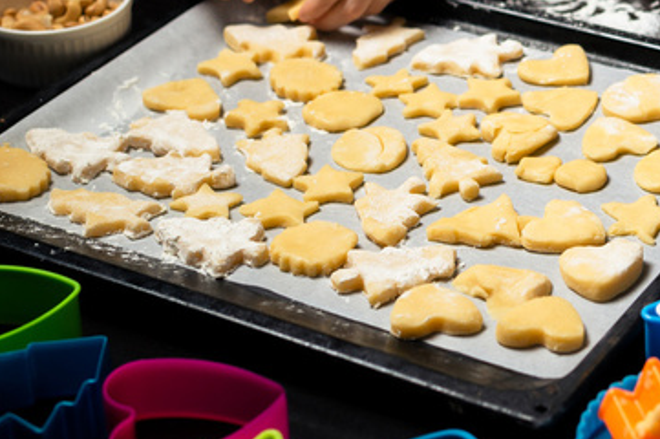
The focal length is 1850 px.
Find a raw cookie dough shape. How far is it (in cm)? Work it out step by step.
Position in the image: (393, 271)
Edge pixels: (331, 282), (457, 258)
Span in pixels = √((457 − 331)² + (282 − 258)²) = 128 px
True span ≈ 6.9 cm
Depth = focal length × true span / span in pixels = 1850 × 6.9 / 128 = 99.7 cm
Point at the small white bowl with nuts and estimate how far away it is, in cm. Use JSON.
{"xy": [50, 19], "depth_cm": 117.3}
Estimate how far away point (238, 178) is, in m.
1.087
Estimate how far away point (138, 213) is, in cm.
103.7
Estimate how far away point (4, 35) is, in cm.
114.0
